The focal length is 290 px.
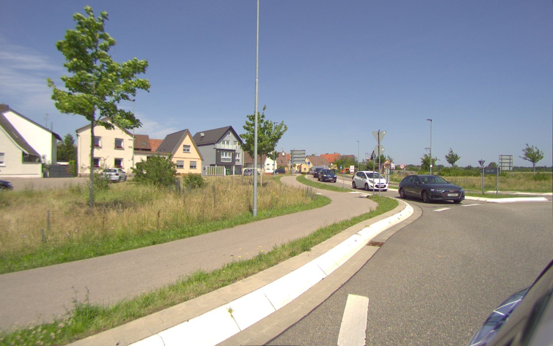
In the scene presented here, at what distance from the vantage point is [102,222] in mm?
6963

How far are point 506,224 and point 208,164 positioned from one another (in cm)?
5999

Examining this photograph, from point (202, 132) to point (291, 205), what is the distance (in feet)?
205

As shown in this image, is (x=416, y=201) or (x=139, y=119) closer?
(x=139, y=119)

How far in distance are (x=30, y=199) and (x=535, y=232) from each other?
16089mm

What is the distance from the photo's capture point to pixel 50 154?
42.4 m

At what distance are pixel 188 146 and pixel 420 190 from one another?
4269 centimetres

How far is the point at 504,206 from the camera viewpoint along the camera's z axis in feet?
41.5

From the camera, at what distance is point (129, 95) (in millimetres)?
8327

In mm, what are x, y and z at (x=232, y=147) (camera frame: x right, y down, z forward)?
(-9235, -4793, 64717)

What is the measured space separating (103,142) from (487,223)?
42.6 metres

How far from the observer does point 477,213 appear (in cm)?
1024

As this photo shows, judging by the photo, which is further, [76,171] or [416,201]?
[76,171]

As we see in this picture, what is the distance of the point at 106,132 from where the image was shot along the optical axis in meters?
39.2

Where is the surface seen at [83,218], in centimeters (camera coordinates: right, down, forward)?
(-461, 115, 696)

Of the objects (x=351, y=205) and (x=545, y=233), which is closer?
(x=545, y=233)

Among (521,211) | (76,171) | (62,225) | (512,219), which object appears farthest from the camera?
(76,171)

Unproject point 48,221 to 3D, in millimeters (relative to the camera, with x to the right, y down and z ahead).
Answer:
(-4873, 1086, 6206)

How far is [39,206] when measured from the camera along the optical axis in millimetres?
8780

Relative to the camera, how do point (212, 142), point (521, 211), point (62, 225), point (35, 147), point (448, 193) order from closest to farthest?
point (62, 225) → point (521, 211) → point (448, 193) → point (35, 147) → point (212, 142)

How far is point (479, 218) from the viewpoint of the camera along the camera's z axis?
9.10 meters

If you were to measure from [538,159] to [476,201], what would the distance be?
50.4 m

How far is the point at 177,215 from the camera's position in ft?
25.7
